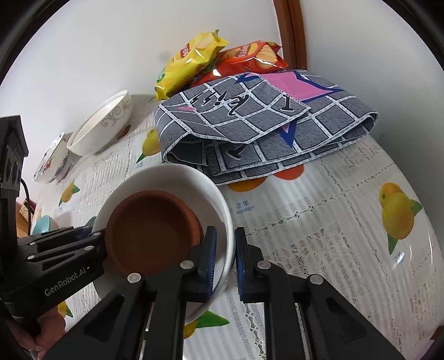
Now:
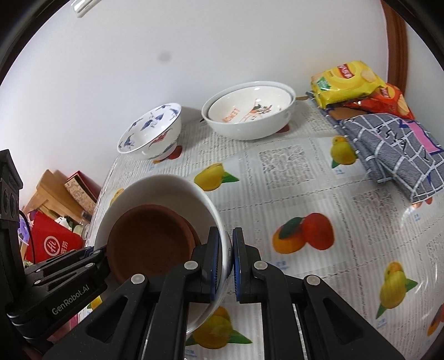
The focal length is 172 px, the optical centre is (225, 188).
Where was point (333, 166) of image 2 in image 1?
[138, 160]
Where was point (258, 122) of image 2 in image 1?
[83, 140]
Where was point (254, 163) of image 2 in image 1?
[90, 173]
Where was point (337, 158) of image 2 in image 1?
[146, 151]
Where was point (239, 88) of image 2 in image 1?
[104, 105]
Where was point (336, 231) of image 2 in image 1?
hidden
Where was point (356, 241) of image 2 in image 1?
hidden
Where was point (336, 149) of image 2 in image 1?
[148, 141]
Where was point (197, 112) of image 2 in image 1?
hidden
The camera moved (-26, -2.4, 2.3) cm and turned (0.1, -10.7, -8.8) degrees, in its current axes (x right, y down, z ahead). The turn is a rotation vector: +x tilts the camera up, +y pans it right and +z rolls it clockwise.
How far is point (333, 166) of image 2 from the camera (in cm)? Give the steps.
Match in image 1: (138, 160)
Lens distortion: too large to triangulate
Depth ≈ 23.9 cm
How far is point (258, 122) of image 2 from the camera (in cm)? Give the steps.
Match in image 1: (83, 140)
Lens distortion: too large to triangulate
Depth ≈ 25.6 cm
